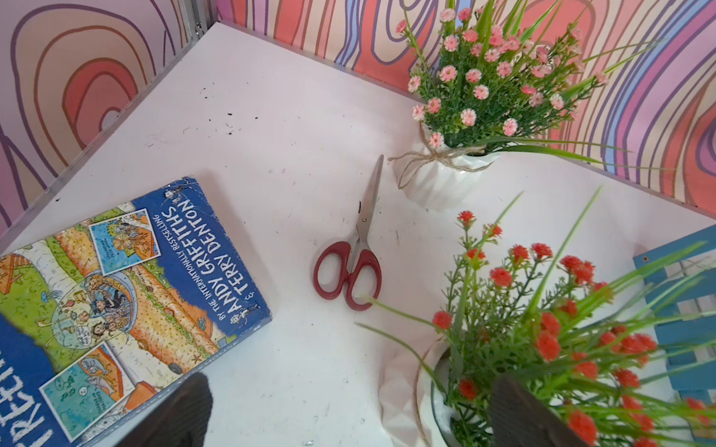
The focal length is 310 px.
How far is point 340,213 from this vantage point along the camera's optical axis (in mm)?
323

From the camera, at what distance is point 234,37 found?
15.96 inches

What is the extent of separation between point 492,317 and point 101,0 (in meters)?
0.44

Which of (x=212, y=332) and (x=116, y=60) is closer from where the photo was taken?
(x=212, y=332)

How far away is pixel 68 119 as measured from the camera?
306 mm

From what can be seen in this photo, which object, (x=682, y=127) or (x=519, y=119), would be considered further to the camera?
(x=682, y=127)

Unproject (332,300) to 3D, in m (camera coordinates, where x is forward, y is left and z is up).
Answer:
(0.279, 0.023, -0.065)

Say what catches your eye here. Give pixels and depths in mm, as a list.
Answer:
- blue book (70, 302): 204 mm
- orange plant (548, 350): 121 mm

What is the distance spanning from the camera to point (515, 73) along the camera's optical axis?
23.0 centimetres

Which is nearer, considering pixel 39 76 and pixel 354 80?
pixel 39 76

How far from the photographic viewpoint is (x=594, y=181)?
1.448 feet

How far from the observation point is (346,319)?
0.28 metres

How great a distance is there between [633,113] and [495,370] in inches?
17.74

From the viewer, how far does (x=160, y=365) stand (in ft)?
0.68

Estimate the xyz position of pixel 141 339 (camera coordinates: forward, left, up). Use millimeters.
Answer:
(209, 150, -75)

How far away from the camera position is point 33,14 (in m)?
0.25

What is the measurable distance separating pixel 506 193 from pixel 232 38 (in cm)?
40.7

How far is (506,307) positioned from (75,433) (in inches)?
10.24
